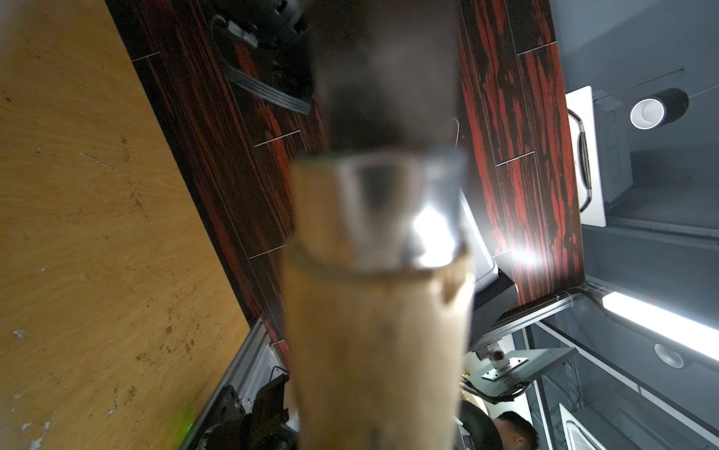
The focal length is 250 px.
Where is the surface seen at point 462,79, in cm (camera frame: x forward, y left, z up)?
(61.3, -22.9, 33.8)

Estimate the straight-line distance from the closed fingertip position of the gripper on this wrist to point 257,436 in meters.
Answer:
0.041

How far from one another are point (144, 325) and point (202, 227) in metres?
0.234

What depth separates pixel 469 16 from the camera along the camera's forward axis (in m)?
0.593

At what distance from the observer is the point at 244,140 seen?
0.564 m

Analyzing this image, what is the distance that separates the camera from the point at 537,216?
2.330 ft

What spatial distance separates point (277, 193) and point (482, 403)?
0.583m

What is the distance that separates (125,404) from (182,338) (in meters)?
0.111

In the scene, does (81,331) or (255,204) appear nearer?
(81,331)

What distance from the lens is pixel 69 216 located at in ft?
0.936

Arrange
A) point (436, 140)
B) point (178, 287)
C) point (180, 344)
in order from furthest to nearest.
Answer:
1. point (178, 287)
2. point (180, 344)
3. point (436, 140)

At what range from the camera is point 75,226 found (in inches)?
11.36

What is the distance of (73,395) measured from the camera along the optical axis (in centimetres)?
23.9

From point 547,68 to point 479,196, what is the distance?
13.47 inches

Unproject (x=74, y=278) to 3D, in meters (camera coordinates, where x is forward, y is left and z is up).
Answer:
(0.270, 0.316, -0.050)

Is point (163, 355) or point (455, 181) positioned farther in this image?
point (163, 355)

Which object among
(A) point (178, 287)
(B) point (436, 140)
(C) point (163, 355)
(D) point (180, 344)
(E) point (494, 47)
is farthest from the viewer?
(E) point (494, 47)

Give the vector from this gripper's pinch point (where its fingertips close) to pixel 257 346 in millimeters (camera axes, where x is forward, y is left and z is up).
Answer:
(484, 254, -204)

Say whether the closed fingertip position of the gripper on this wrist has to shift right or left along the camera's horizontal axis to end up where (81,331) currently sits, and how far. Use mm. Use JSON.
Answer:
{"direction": "left", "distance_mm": 299}

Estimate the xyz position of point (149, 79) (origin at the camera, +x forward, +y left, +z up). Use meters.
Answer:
(0.512, 0.445, 0.284)

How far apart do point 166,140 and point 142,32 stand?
0.643 feet

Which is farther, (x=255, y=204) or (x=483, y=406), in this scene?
(x=255, y=204)

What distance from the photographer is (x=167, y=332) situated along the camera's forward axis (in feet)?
1.193

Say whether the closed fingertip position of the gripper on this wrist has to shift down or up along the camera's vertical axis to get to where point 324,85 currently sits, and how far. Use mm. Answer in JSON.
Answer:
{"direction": "up", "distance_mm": 86}

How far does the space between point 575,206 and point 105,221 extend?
40.13 inches

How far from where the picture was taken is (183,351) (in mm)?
380

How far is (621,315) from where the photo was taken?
1.980 ft
